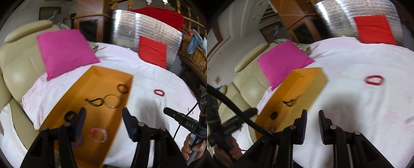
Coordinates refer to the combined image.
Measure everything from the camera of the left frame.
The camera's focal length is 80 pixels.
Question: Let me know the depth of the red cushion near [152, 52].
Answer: approximately 0.739 m

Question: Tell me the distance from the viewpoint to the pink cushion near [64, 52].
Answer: approximately 0.391 m

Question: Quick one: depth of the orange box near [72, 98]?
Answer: approximately 0.288 m

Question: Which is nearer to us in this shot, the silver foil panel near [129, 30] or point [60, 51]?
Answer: point [60, 51]

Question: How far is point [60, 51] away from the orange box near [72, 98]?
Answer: approximately 0.299 m

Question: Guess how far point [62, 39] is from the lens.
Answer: approximately 0.390 m

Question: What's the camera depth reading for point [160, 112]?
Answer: approximately 0.263 m

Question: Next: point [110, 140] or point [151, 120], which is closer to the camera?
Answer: point [110, 140]

